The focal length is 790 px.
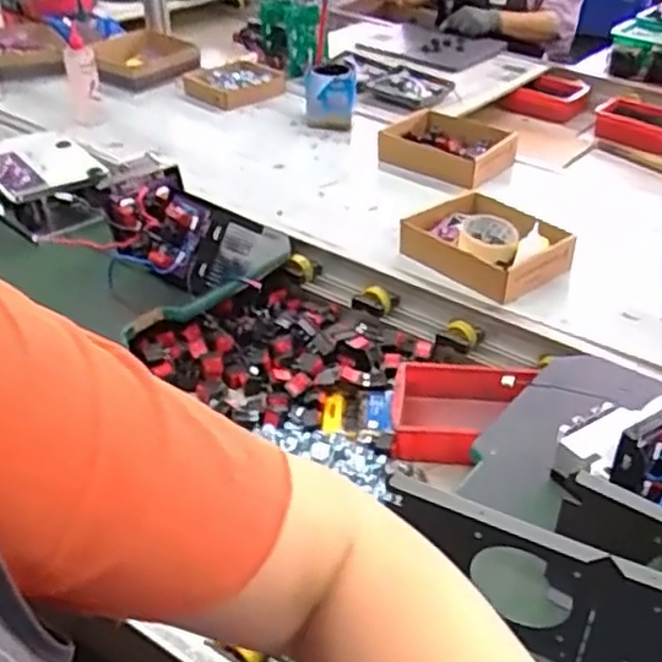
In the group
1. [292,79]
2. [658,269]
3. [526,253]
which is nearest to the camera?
[526,253]

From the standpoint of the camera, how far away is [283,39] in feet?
6.165

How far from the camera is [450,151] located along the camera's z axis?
1466 millimetres

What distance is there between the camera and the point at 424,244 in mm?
1178

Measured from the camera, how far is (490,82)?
195.8cm

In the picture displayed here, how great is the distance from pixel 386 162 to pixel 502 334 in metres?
0.540

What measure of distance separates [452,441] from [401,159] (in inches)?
27.58

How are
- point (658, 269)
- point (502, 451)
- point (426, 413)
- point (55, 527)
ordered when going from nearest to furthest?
point (55, 527), point (502, 451), point (426, 413), point (658, 269)

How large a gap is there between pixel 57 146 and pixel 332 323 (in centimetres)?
54.2

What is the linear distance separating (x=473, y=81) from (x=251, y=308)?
3.550ft

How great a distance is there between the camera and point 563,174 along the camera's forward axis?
1.529 m

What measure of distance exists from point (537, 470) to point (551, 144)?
1.223 m

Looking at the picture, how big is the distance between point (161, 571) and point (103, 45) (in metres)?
1.768

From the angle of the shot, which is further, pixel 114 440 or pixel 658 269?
pixel 658 269

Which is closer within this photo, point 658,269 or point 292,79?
point 658,269

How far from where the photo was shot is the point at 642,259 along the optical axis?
57.48 inches

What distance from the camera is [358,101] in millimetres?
1766

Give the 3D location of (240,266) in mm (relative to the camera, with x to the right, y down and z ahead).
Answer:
(-127, -92, 1217)

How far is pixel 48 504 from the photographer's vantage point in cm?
24.5

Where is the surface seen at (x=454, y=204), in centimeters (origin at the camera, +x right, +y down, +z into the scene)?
(20.2, -20.0, 126.8)

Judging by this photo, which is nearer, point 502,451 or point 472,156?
point 502,451

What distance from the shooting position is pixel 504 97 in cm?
194.0

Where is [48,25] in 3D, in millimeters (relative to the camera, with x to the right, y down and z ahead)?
(-612, -670, 1939)
